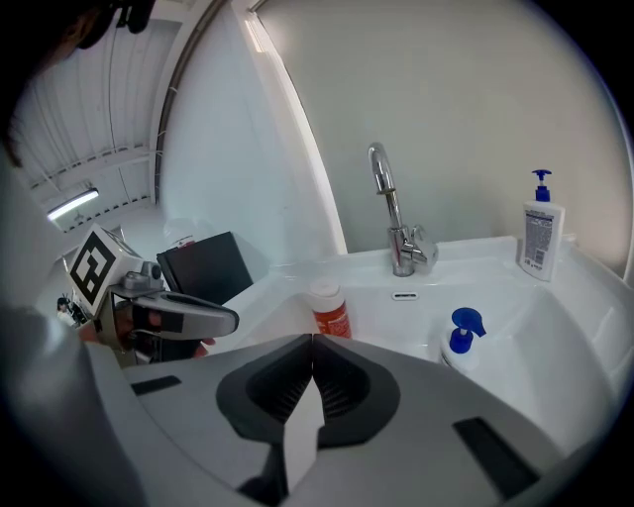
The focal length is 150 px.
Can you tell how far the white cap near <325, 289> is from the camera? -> 21.9 cm.
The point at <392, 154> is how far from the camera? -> 37.8 cm.
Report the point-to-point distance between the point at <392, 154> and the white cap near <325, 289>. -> 45.4 cm.
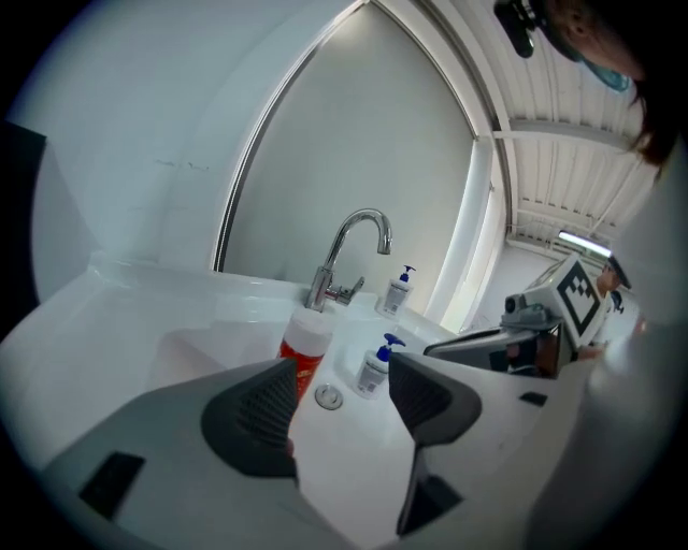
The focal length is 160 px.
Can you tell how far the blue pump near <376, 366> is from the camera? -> 31.5 cm.
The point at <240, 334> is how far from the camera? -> 24.4 cm.
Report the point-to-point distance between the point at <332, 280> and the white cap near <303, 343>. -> 22.4 cm.
